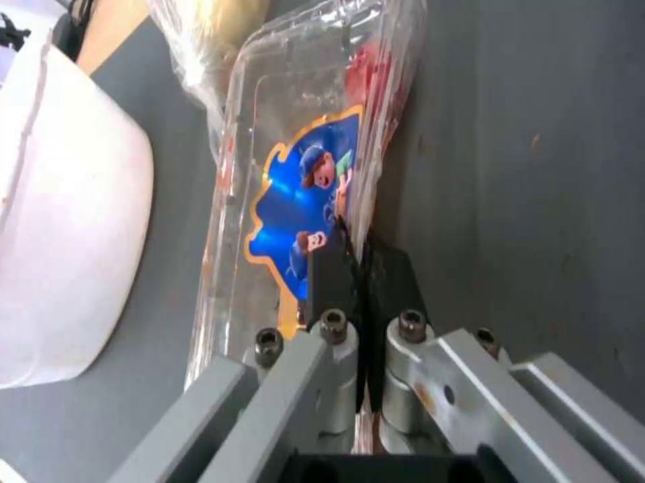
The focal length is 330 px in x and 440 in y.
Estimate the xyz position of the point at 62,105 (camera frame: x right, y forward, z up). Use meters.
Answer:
(-0.177, 0.219, 0.069)

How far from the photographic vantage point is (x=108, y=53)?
1.593 ft

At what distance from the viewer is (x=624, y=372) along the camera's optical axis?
94 mm

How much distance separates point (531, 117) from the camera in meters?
0.122

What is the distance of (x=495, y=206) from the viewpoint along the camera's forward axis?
122 millimetres

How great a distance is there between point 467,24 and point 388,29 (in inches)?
1.43

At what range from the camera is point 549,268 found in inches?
4.28

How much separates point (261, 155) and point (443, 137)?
0.091 metres

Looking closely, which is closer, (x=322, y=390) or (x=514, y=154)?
(x=322, y=390)

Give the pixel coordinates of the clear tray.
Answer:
[295, 181]

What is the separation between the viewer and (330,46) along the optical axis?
0.527 ft

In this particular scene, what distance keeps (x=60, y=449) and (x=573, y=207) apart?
0.361 m

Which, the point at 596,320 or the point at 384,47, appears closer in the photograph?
the point at 596,320

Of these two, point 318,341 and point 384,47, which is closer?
point 318,341

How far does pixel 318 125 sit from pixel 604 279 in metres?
0.118

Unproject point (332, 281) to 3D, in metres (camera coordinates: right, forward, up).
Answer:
(0.003, 0.110, -0.010)

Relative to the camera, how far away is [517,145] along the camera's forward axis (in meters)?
0.122

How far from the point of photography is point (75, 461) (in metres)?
0.248
